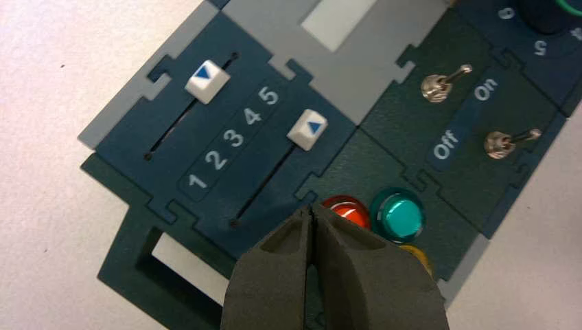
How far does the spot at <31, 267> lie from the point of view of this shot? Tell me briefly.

In this image, the depth of the spot at <31, 267> is roughly 219 millimeters.

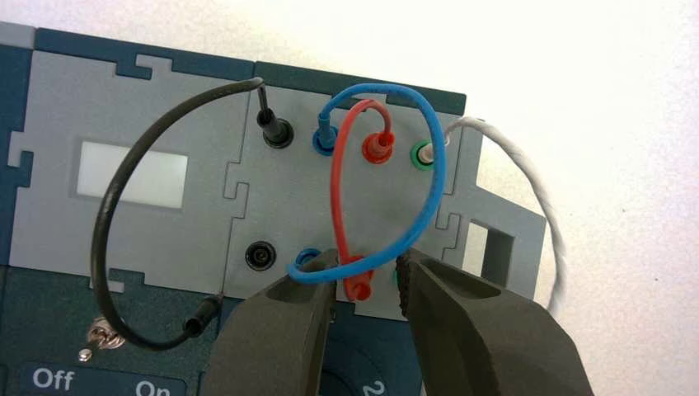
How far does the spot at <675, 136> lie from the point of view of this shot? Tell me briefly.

In this image, the depth of the spot at <675, 136> is roughly 253 millimeters.

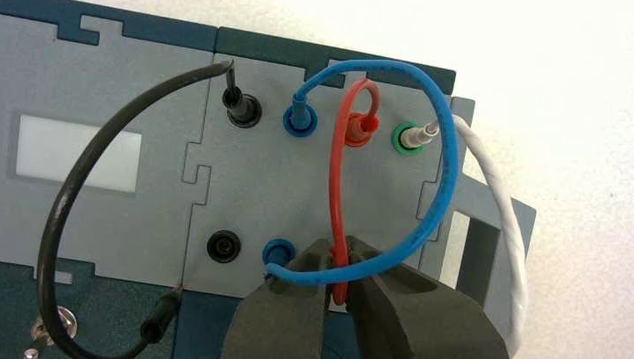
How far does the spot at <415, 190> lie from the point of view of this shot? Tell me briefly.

In this image, the depth of the spot at <415, 190> is roughly 159 millimeters.

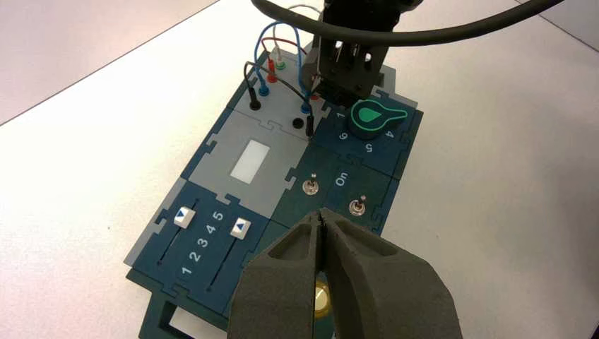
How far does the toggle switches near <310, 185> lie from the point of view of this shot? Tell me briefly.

In this image, the depth of the toggle switches near <310, 185> is roughly 331 millimeters.

